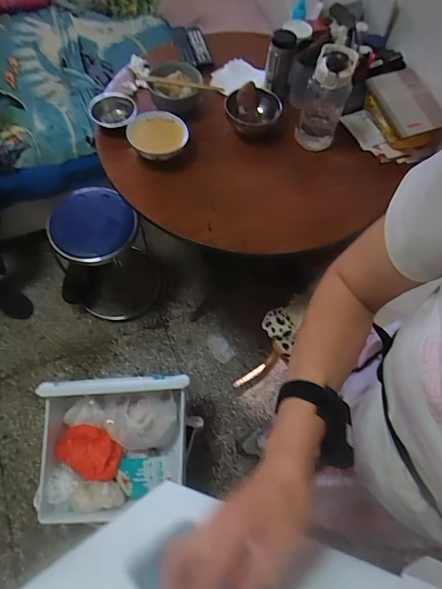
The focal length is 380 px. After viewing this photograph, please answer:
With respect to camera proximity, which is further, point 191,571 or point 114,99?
point 114,99

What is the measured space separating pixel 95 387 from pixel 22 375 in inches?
19.45

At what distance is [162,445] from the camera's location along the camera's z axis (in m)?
1.173

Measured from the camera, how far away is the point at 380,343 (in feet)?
1.820

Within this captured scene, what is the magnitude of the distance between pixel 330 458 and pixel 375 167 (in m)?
0.819

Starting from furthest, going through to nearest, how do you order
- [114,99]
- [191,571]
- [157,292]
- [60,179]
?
[157,292] > [60,179] > [114,99] > [191,571]

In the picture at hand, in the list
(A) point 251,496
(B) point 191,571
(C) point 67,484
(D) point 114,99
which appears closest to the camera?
(B) point 191,571

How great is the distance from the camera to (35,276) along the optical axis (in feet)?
5.239

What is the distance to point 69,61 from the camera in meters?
1.537

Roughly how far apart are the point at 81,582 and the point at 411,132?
1100mm

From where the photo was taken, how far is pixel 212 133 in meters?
1.072

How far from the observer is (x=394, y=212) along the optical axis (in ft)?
1.202

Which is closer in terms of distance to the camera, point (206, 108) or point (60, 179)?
point (206, 108)

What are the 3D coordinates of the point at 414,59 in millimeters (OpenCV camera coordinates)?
(512, -622, 1000)

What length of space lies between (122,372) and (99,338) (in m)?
0.165

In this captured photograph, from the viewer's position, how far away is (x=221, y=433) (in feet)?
4.512

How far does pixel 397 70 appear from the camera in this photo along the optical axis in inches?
39.43

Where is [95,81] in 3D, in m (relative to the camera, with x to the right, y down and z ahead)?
(-0.499, -0.846, 1.504)

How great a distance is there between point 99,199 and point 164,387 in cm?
66.7

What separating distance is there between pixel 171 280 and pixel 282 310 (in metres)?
0.592

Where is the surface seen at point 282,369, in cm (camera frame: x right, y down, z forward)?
(23.9, 29.0, 146.3)

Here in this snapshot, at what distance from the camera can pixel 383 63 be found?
100.4 cm
